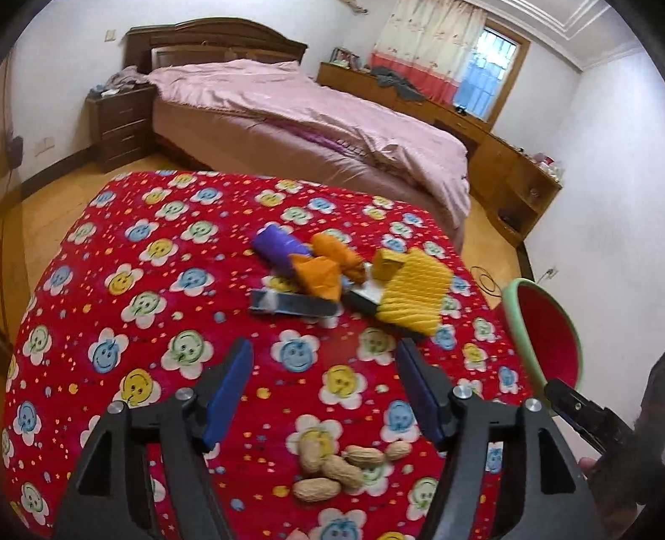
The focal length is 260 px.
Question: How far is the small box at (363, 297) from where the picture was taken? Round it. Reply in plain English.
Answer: 24 cm.

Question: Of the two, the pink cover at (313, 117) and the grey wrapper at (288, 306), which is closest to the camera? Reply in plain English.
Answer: It looks like the grey wrapper is nearer.

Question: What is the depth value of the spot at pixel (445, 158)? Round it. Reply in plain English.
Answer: About 112 cm.

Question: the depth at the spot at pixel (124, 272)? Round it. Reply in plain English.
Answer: That's 19 cm.

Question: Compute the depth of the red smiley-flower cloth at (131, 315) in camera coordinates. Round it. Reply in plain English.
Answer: Maybe 17 cm.

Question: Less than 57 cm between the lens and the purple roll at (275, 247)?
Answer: Yes

